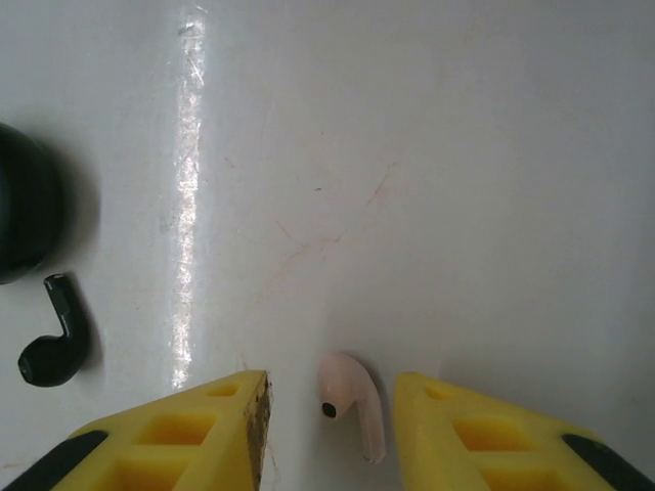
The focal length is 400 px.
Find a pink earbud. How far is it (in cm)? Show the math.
Location: (348, 383)
Edges: (323, 413), (381, 403)
Apparent size = √((381 - 323)² + (413 - 403)²) = 59 px
Physical size ≈ 1.7 cm
Distance = focal length × physical size / apparent size = 400 × 1.7 / 59 = 11.5 cm
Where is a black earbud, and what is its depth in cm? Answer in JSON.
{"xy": [52, 344], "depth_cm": 11.8}
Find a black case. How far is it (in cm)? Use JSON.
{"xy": [22, 217], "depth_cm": 11.0}
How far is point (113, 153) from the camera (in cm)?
12.1
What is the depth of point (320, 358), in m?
0.114
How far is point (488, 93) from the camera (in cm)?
10.3
